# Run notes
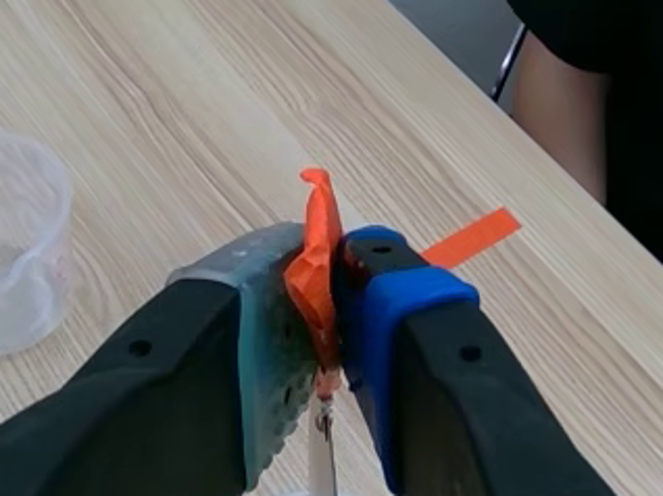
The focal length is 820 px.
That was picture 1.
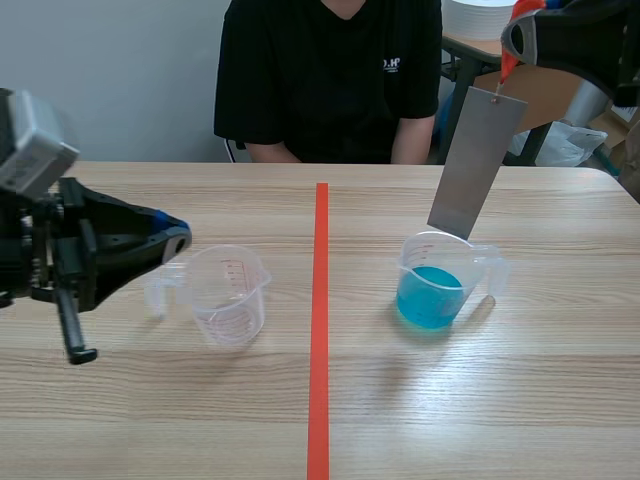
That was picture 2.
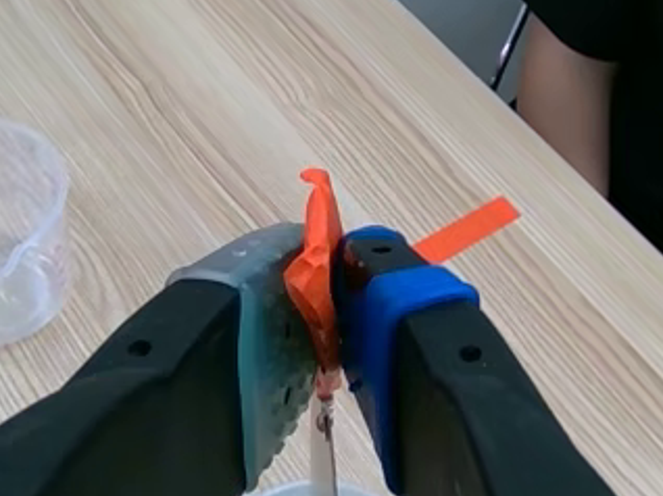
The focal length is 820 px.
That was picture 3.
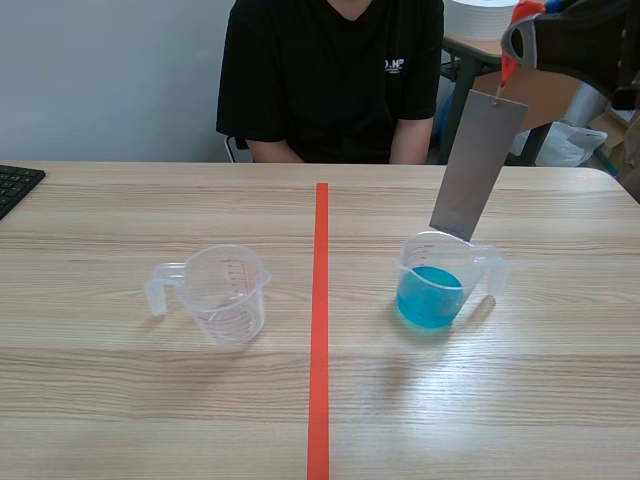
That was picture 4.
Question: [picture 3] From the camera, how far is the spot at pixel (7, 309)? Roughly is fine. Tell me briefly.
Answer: About 40 centimetres from the camera.

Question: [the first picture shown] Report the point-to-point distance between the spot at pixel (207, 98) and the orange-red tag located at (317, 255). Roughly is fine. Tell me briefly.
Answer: 47 centimetres

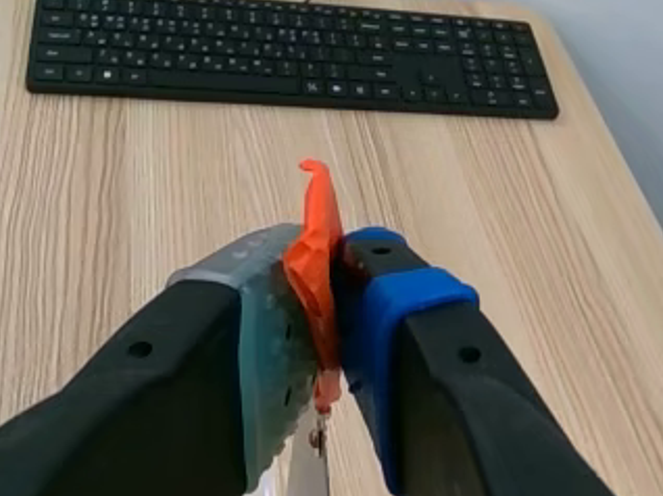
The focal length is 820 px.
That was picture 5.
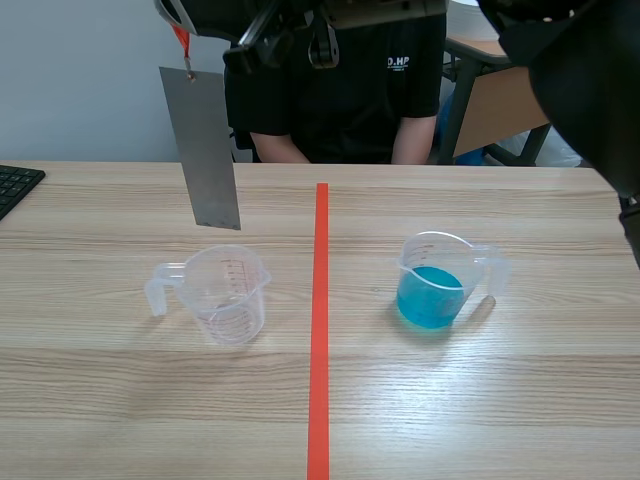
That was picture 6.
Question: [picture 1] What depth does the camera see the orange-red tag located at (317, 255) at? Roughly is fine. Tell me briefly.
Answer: Roughly 12 centimetres.

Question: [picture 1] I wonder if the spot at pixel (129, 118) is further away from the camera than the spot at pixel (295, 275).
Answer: Yes

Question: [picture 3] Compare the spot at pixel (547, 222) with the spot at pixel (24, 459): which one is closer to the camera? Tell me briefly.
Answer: Pretty sure it's the spot at pixel (24, 459).

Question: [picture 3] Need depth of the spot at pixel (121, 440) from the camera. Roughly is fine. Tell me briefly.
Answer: 8 centimetres or so.

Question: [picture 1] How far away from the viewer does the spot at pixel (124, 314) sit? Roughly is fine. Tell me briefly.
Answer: Maybe 47 centimetres.

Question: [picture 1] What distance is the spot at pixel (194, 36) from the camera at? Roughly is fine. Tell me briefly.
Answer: I'd say 60 centimetres.

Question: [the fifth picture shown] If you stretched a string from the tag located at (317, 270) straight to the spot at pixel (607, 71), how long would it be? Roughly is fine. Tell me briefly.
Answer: About 72 centimetres, straight-line.

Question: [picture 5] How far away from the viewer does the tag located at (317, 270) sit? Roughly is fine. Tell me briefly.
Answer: About 12 centimetres.

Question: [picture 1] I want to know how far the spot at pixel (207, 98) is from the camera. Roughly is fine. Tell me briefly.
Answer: It's 57 centimetres away.

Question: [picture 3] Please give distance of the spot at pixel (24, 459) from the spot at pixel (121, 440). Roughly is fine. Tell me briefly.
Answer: ~1 centimetre

